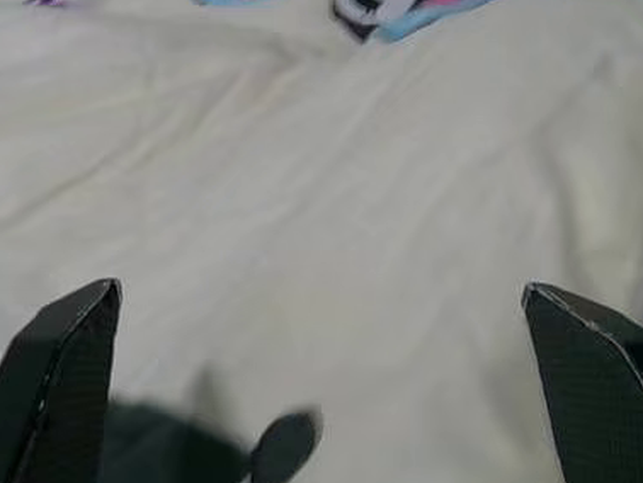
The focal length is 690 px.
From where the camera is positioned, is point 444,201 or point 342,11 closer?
point 444,201

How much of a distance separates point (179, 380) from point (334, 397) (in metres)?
0.034

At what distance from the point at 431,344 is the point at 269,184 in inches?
2.77

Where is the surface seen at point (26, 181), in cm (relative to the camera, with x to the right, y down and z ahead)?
(-9.3, -1.9, 21.1)

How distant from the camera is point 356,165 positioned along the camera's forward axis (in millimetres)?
179

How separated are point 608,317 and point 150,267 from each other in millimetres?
111

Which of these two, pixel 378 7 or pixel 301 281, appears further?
pixel 378 7

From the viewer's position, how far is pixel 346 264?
0.156 m

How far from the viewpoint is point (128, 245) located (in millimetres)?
183

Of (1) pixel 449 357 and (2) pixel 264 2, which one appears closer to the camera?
(1) pixel 449 357

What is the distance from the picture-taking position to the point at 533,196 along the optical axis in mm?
156

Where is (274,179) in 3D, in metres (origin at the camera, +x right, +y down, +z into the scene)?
(-0.013, -0.017, 0.187)

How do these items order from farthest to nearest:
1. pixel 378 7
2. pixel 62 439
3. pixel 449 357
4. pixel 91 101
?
pixel 378 7
pixel 91 101
pixel 449 357
pixel 62 439

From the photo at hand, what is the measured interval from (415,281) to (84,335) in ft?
0.247

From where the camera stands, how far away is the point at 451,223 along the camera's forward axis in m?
0.155

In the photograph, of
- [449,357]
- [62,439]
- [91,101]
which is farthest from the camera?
[91,101]

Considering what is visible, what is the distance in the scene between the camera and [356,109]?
0.198 m

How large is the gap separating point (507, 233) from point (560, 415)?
0.054 m

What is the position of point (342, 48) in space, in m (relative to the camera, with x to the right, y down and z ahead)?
(0.011, -0.105, 0.371)

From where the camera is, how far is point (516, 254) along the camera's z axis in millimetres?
148

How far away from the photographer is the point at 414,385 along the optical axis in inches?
5.17

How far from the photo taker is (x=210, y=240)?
17.7 cm

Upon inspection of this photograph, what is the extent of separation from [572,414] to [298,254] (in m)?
0.077
